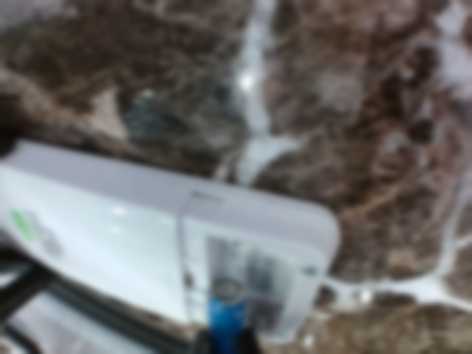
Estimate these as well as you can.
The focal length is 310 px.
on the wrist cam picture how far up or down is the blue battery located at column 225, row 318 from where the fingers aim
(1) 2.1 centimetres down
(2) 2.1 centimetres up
2
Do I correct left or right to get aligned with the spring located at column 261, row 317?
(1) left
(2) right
2
